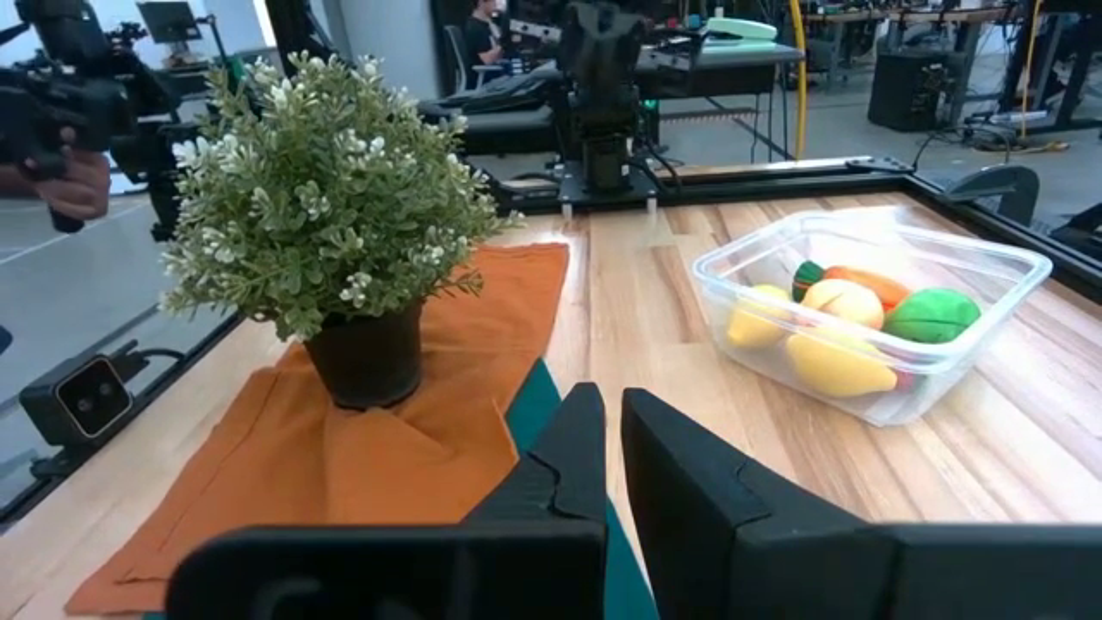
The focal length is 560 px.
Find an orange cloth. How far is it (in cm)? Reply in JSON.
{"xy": [300, 464], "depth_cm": 33.1}
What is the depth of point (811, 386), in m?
0.351
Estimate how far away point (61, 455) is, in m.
0.367
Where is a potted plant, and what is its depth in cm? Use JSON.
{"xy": [338, 212], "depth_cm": 26.7}
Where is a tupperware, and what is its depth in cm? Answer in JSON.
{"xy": [854, 238], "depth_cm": 45.7}
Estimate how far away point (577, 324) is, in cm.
47.0
